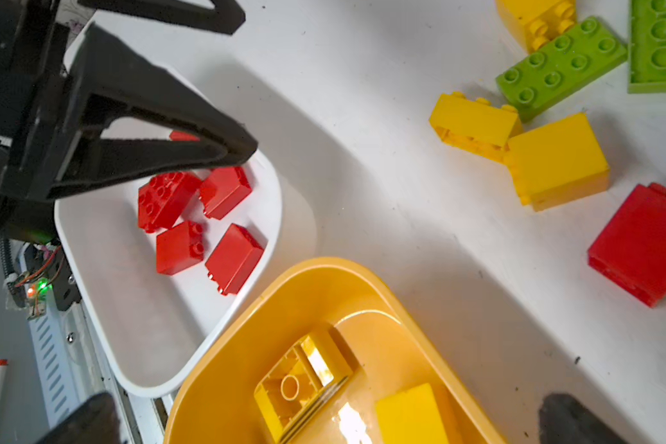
<question>From what you can see on screen, is the yellow brick at x=555, y=159 up or down from the red lego at x=645, y=247?
a: down
b: up</question>
<answer>b</answer>
<question>Looking at this photo, which direction (right or left) should the gripper shift to avoid the red lego at x=645, y=247?
a: right
b: left</question>
<answer>b</answer>
<question>Relative to the gripper, is the yellow brick at x=555, y=159 on the right or the left in this photo?
a: left
b: right</question>
<answer>b</answer>
